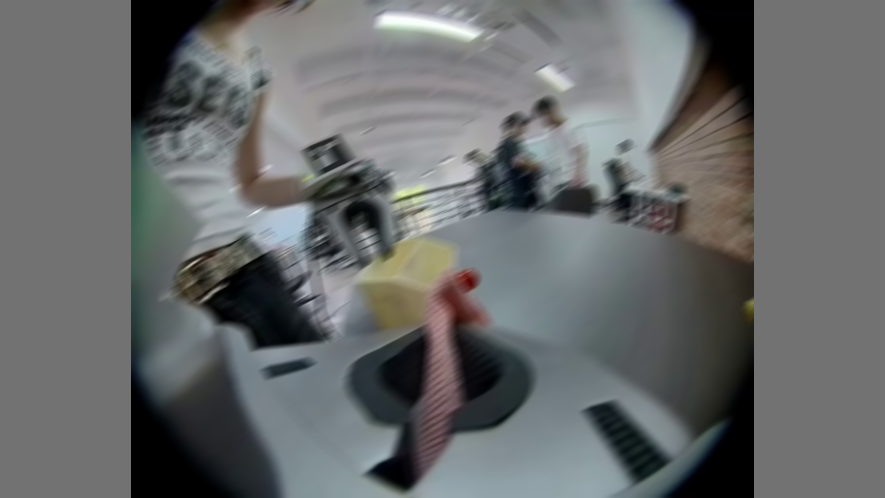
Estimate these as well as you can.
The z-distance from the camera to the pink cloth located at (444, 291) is 10.1 centimetres.
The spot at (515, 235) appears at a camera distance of 43.3 centimetres.
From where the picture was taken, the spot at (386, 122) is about 332.8 centimetres away.
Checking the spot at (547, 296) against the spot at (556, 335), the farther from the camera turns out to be the spot at (547, 296).
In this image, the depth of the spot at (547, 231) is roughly 40.1 centimetres.
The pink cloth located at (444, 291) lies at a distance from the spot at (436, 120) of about 567.0 centimetres.
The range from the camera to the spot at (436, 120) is 392.3 centimetres.
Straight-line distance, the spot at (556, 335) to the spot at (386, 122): 524.0 centimetres.
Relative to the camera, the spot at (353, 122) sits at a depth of 280.1 centimetres.
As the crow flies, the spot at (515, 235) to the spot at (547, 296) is 27.2 centimetres.
